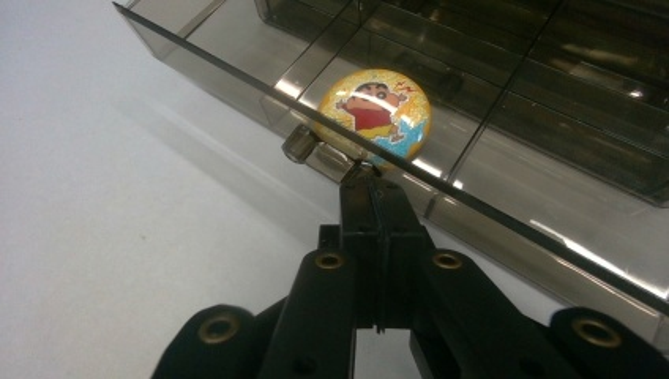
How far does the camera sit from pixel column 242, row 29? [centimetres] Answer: 21.7 cm.
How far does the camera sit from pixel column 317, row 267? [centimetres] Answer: 7.0 cm.
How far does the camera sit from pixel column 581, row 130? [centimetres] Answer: 14.6 cm.
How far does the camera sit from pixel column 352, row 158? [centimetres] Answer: 9.7 cm.
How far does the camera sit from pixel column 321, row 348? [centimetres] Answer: 5.2 cm.
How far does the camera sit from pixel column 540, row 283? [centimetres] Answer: 12.5 cm.
